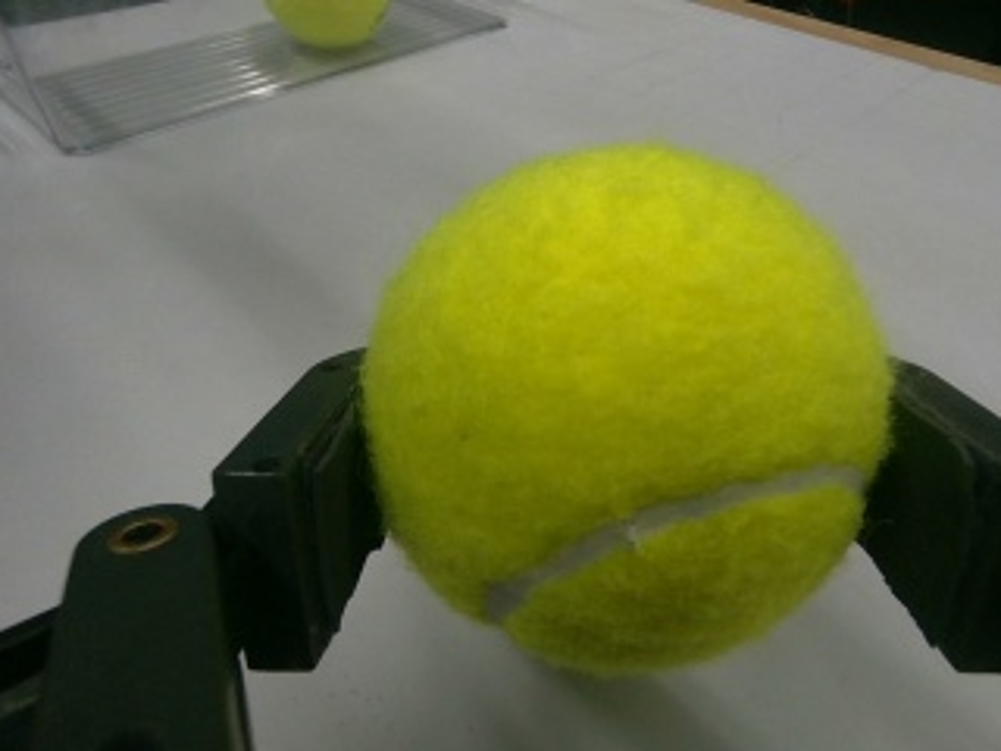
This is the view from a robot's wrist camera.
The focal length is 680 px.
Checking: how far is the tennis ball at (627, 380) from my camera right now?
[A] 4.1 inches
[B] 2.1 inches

B

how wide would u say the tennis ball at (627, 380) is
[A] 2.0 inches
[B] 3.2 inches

A

